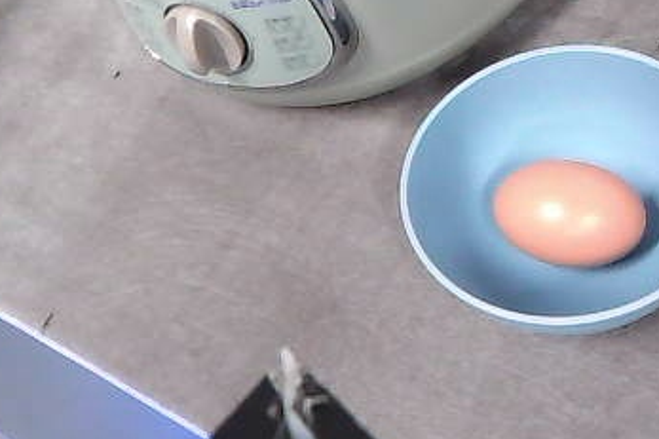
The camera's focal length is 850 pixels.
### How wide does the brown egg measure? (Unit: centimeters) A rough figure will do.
6 cm.

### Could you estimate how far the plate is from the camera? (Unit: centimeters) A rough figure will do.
36 cm.

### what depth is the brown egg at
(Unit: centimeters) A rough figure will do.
33 cm.

